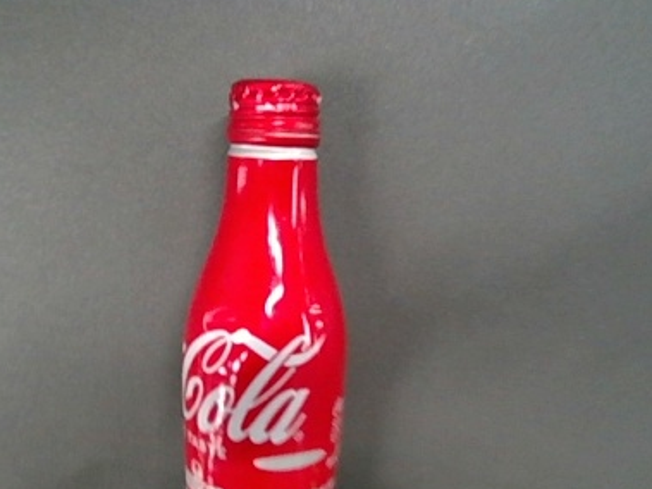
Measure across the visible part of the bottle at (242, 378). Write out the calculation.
Physical size ≈ 4.8 cm
Opposite edges: (183, 378), (343, 379)
Size in pixels = √((343 − 183)² + (379 − 378)²) = 160 px
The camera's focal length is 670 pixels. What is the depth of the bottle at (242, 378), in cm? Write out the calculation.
Distance = focal length × physical size ÷ size in pixels = 670 × 4.8 ÷ 160 = 20.1 cm
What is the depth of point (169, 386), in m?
0.241
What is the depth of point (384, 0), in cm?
21.5
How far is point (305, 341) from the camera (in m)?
0.190
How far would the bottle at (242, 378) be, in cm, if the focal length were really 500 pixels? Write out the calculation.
Distance = focal length × physical size ÷ size in pixels = 500 × 4.8 ÷ 160 = 15.0 cm
